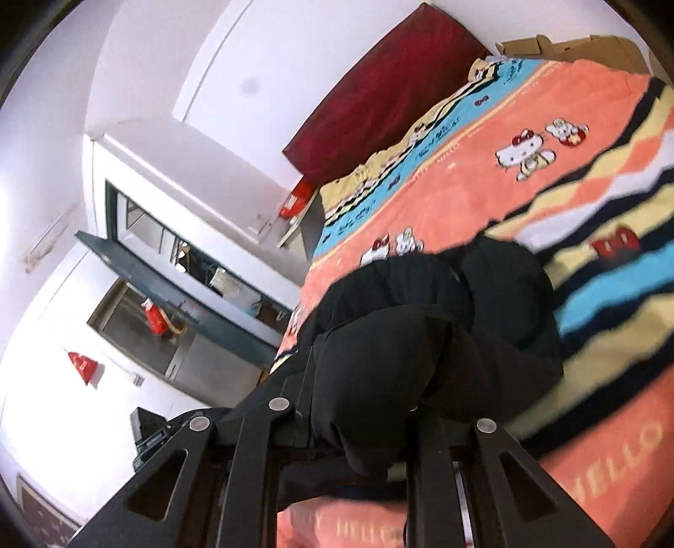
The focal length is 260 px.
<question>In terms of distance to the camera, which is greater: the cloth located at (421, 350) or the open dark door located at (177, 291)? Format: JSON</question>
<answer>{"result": "open dark door"}</answer>
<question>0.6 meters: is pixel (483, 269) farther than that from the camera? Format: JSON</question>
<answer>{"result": false}</answer>
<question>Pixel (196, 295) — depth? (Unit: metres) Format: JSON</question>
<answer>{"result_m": 2.16}</answer>
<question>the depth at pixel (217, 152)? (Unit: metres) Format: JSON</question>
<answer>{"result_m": 1.65}</answer>
